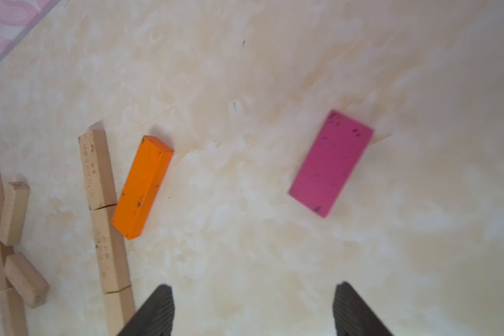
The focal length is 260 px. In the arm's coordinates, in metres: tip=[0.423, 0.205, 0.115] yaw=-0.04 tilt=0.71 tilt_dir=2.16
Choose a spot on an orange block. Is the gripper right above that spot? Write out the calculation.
Orange block: at (152, 157)
Spot straight below the gripper: (312, 240)
Offset right in the picture ≈ -0.135 m
Offset up in the picture ≈ 0.056 m
Picture right, in the arm's axes = (cos(yaw), sin(yaw)) = (cos(-0.04), sin(-0.04)) = (0.999, -0.040)
Picture up, in the arm's axes = (-sin(yaw), cos(yaw)) = (0.040, 0.999)
Move = offset right * picture right + offset up * picture up = -0.135 * (0.999, -0.040) + 0.056 * (0.040, 0.999) = (-0.133, 0.061) m
New position = tip + move = (0.423, 0.205) + (-0.133, 0.061) = (0.290, 0.266) m
Length of the move = sqrt((-0.133)^2 + 0.061^2) = 0.146 m
Lined up (within 0.02 m)? 0.146 >= 0.02, so no
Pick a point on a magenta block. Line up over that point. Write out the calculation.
Magenta block: at (340, 145)
Spot straight below the gripper: (312, 240)
Offset right in the picture ≈ 0.023 m
Offset up in the picture ≈ 0.060 m
Picture right, in the arm's axes = (cos(yaw), sin(yaw)) = (cos(-0.04), sin(-0.04)) = (0.999, -0.040)
Picture up, in the arm's axes = (-sin(yaw), cos(yaw)) = (0.040, 0.999)
Move = offset right * picture right + offset up * picture up = 0.023 * (0.999, -0.040) + 0.060 * (0.040, 0.999) = (0.025, 0.059) m
New position = tip + move = (0.423, 0.205) + (0.025, 0.059) = (0.448, 0.264) m
Length of the move = sqrt(0.025^2 + 0.059^2) = 0.064 m
Lined up already (within 0.02 m)? 0.064 >= 0.02, so no
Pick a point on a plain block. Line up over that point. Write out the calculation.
Plain block: at (93, 143)
Spot straight below the gripper: (312, 240)
Offset right in the picture ≈ -0.218 m
Offset up in the picture ≈ 0.071 m
Picture right, in the arm's axes = (cos(yaw), sin(yaw)) = (cos(-0.04), sin(-0.04)) = (0.999, -0.040)
Picture up, in the arm's axes = (-sin(yaw), cos(yaw)) = (0.040, 0.999)
Move = offset right * picture right + offset up * picture up = -0.218 * (0.999, -0.040) + 0.071 * (0.040, 0.999) = (-0.215, 0.080) m
New position = tip + move = (0.423, 0.205) + (-0.215, 0.080) = (0.208, 0.285) m
Length of the move = sqrt((-0.215)^2 + 0.080^2) = 0.229 m
Lined up already (within 0.02 m)? 0.229 >= 0.02, so no
